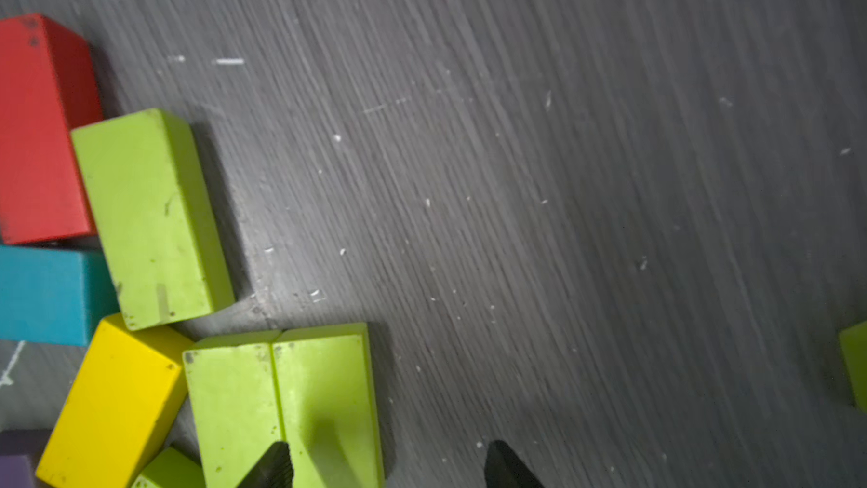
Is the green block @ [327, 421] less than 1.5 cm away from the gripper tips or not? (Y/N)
N.

